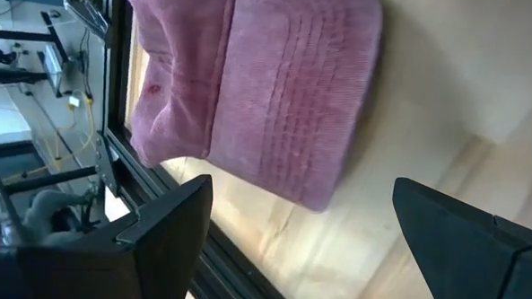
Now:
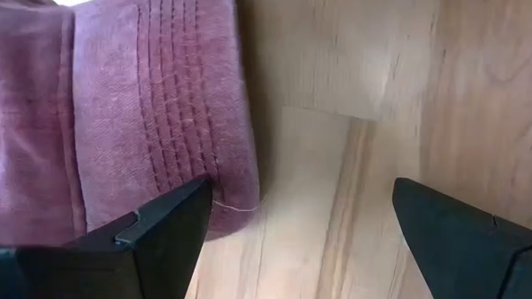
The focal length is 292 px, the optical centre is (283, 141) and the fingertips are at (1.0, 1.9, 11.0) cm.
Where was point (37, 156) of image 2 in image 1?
[189, 117]
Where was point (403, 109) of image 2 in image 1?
[531, 145]
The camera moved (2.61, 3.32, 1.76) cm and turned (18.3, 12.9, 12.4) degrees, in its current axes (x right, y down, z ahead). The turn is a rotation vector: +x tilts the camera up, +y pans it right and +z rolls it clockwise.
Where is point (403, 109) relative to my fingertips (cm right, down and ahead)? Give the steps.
Same point in image 1: (531, 145)
Lens distortion: small
Without the rotation = (531, 145) rotated by (-18.3, -12.9, -12.4) degrees = (445, 192)
Parallax in y = 192 - 109 = 83 px
Pixels from centre = 192 - 141 = 51 px
Depth = (focal length * move down - pixels from centre * move ahead) / parallax = (292 * 3.32 - 51 * 1.76) / 83 = (969.44 - 89.76) / 83 = 879.68 / 83 = 10.6 cm
Right of the camera = (x - centre x) * depth / focal length = (403 - 283) * 10.6 / 292 = 4.4 cm
Down from the camera = (y - centre y) * depth / focal length = (109 - 141) * 10.6 / 292 = -1.2 cm
Offset = (right, down, depth) - fingertips = (4.4, -1.2, 10.6) - (1.0, 1.9, 11.0) = (3.4, -3.1, -0.4) cm
Would the fingertips close on that exact spot? no
